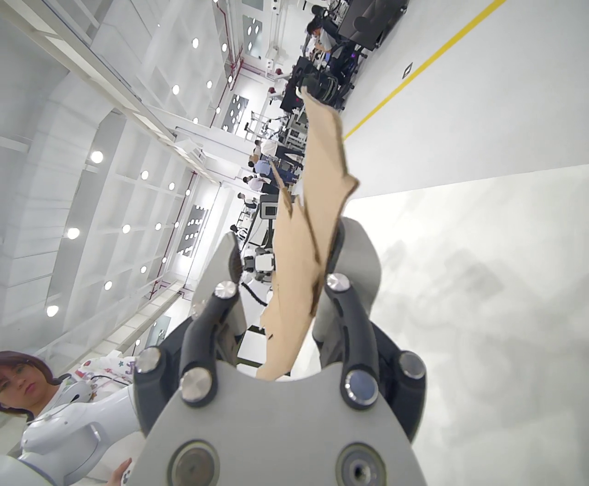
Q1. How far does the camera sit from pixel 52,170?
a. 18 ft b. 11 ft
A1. b. 11 ft

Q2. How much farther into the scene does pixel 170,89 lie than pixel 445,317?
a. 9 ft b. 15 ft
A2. b. 15 ft

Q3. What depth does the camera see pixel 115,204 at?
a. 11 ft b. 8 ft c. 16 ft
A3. c. 16 ft

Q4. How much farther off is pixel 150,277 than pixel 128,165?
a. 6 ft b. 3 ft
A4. a. 6 ft

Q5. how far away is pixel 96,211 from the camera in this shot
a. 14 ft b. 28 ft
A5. a. 14 ft

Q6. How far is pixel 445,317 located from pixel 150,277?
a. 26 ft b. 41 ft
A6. a. 26 ft

